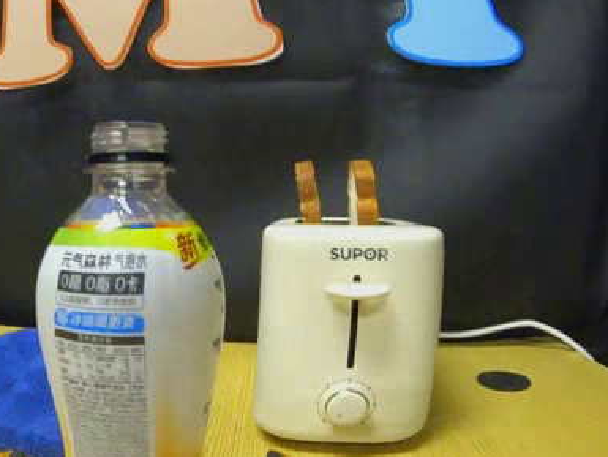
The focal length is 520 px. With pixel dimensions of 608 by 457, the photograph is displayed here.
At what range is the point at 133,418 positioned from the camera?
140 mm

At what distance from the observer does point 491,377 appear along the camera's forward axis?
48.7 cm

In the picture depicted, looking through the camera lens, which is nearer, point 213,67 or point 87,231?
point 87,231

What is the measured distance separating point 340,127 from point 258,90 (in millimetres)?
119

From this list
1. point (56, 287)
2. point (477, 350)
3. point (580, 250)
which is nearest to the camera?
point (56, 287)

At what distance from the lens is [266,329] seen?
13.64 inches

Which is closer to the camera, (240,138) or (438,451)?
(438,451)

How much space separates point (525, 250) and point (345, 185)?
278 mm

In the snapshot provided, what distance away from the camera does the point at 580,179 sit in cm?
67.0

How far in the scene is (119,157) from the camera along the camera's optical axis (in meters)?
0.15

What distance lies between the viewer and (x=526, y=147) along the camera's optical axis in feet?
2.17

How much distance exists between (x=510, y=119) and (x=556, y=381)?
0.39m

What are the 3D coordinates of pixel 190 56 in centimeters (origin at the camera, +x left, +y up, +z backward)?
(13.8, 25.9, -62.8)

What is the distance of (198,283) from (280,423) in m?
0.23

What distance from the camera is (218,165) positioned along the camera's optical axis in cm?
65.7

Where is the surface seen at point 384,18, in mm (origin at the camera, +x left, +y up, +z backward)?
(-127, 318, -640)

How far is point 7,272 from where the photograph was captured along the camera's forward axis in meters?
0.68

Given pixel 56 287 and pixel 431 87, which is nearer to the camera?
pixel 56 287

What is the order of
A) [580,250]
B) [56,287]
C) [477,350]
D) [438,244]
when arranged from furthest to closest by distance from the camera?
[580,250] → [477,350] → [438,244] → [56,287]

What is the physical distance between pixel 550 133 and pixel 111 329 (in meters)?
0.70

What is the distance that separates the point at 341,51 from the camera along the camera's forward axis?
25.40 inches

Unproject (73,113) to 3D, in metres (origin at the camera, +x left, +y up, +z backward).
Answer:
(0.311, 0.188, -0.640)

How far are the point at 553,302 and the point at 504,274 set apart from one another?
0.10 meters
